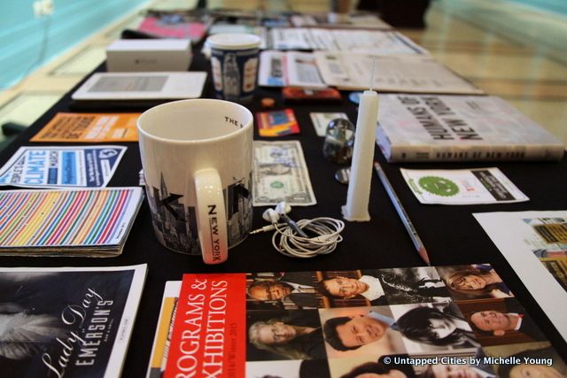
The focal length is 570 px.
### Looking at the picture, what's the actual width of the white ceramic mug?
8.2 cm

### Looking at the picture, what's the actual width of the white taper candle?
1.8 cm

### The white box, length end to end?
12.4 cm

### How much distance separates the camera from the white taper candle?
49.4 cm

### how big is the white ceramic mug lengthwise
12.7 cm

### What's the z-distance of the white card @ <462, 186> from the camera?
57.1 cm

### Work out how long the white taper candle is.
11.4 cm

### Depth reading at the white ceramic mug?
42.9 cm

